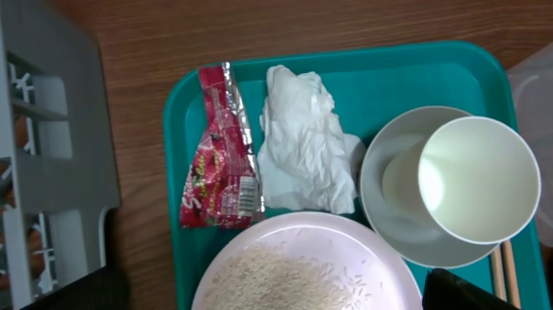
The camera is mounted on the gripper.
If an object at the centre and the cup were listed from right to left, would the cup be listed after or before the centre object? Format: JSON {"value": "before"}
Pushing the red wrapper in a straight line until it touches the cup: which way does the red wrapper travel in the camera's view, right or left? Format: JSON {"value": "right"}
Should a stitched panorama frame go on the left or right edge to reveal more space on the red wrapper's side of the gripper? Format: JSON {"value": "left"}
